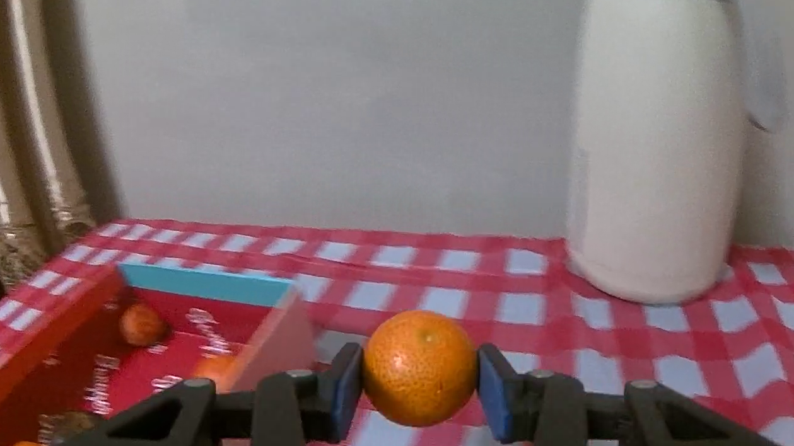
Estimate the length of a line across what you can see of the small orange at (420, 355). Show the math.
Real span ≈ 3.2 cm
Edge pixels: (420, 310), (420, 426)
Span in the image = 426 − 310 = 116 px
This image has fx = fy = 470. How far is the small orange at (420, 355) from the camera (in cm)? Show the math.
Distance from the camera = focal length × real span ÷ span in the image = 470 × 3.2 ÷ 116 = 13.0 cm
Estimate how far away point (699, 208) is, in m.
0.264
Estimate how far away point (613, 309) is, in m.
0.302
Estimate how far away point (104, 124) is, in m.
0.554
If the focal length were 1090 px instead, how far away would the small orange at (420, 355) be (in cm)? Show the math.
Distance from the camera = focal length × real span ÷ span in the image = 1090 × 3.2 ÷ 116 = 30.1 cm
